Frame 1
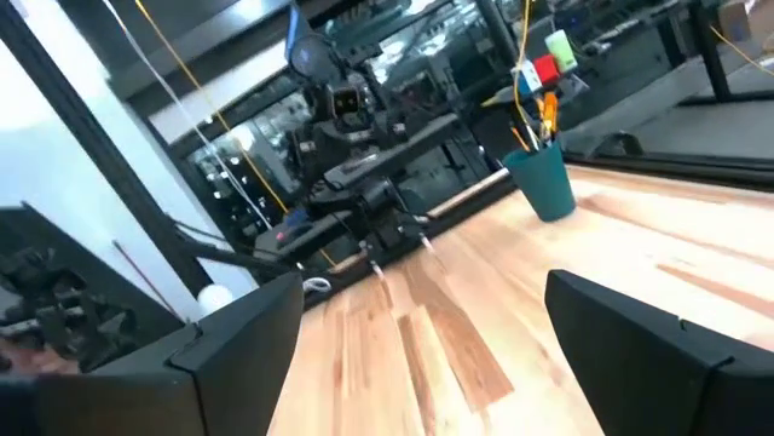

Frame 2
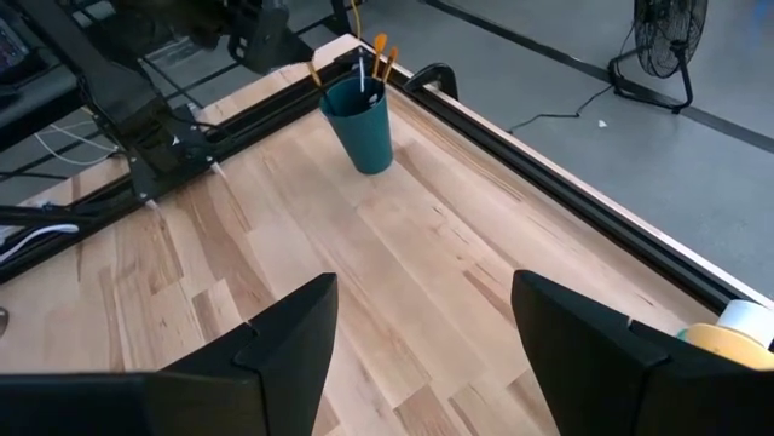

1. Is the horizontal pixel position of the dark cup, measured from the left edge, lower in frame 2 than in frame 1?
Yes
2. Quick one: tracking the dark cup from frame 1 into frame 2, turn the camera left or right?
Left
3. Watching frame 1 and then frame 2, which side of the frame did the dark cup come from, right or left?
Right
